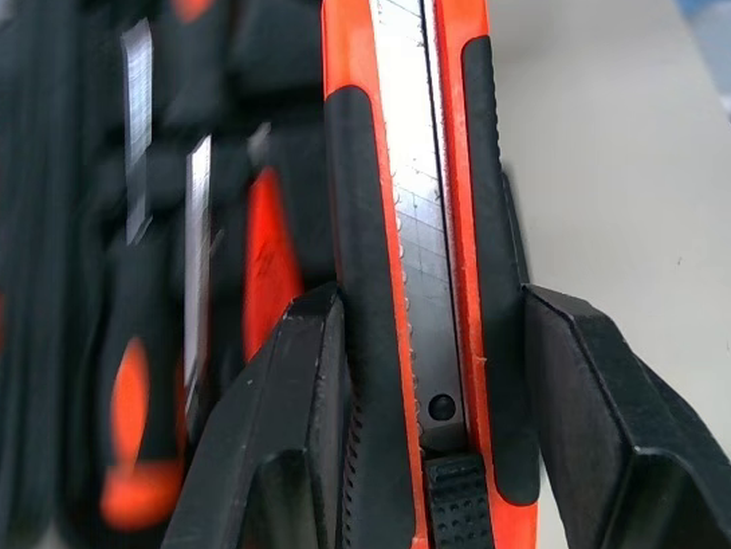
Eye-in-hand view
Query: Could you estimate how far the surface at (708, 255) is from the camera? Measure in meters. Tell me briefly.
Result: Maybe 0.183m.
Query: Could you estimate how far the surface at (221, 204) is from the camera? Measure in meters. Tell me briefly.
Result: Depth: 0.180m.
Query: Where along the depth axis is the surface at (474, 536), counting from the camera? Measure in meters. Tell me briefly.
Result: I'd say 0.097m.
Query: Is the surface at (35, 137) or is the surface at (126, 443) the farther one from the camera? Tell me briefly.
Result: The surface at (35, 137) sits farther back.
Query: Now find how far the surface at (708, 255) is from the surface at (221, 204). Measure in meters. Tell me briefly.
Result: It comes to 0.172m.
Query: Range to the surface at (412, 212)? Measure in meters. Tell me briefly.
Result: 0.105m from the camera.
